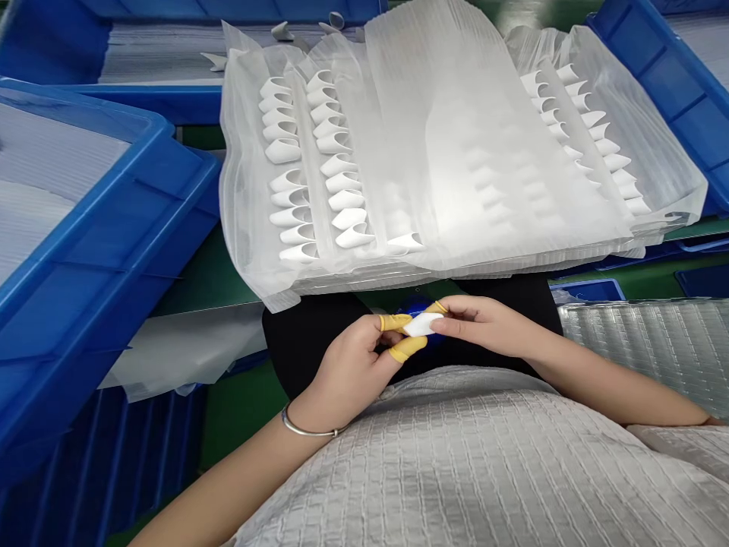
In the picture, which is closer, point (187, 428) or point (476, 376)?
point (476, 376)

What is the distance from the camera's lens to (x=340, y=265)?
0.23 meters

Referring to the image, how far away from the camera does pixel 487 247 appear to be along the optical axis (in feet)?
0.65

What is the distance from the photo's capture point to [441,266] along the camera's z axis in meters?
0.20

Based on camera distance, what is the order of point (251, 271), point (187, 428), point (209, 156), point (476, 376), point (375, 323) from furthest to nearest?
point (187, 428) > point (209, 156) > point (476, 376) > point (251, 271) > point (375, 323)

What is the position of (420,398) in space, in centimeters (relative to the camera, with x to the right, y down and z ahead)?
(6.4, 19.1, 26.4)

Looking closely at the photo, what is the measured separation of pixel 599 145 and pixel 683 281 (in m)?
1.54

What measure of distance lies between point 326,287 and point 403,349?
126 millimetres

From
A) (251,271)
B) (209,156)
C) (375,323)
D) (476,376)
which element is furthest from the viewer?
(209,156)

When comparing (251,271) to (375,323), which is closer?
(375,323)

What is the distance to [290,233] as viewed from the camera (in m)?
0.27

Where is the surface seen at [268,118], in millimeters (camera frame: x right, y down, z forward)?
(-104, -237, 317)

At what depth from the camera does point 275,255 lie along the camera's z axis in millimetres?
270

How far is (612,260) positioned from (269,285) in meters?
1.02

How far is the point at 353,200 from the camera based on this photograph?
0.27 meters

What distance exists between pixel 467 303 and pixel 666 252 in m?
0.74

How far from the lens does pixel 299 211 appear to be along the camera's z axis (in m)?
0.29

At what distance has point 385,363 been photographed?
217mm

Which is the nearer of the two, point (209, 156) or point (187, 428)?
point (209, 156)

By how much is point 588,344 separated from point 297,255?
627 mm

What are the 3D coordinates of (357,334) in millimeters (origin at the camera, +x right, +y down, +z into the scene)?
(-4, 70, 213)

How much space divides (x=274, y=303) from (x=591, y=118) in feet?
1.61

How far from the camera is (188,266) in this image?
43.3cm
